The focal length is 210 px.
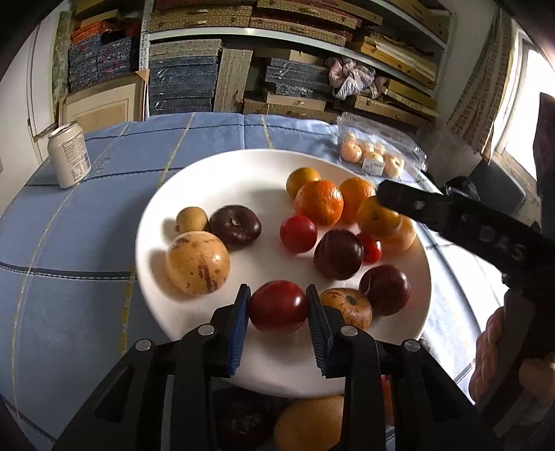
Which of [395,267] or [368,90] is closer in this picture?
[395,267]

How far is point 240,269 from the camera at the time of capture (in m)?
0.163

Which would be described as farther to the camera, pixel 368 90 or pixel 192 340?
pixel 368 90

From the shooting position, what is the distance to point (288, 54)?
0.847m

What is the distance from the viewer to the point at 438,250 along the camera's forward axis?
0.774 ft

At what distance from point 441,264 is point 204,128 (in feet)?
1.493

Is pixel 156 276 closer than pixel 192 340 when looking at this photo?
No

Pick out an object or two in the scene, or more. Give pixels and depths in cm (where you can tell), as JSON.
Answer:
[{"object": "white plate", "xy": [242, 180], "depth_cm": 23.2}, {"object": "red tomato", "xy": [277, 306], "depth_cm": 10.2}, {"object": "drink can", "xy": [68, 158]}]

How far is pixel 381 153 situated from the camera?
1.186 feet

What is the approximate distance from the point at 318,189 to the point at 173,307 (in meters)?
0.146

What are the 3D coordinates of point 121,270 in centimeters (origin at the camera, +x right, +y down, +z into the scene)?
(-13.3, 2.9, 14.4)

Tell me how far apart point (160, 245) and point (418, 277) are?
0.707 feet

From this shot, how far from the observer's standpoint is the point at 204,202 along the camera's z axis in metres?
0.198

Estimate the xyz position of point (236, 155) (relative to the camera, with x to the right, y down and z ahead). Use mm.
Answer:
(-48, -93, 231)

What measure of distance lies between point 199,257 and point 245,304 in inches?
1.58

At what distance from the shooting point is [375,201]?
15.0 cm

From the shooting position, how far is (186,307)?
12.2cm

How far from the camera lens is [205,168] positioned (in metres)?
0.206
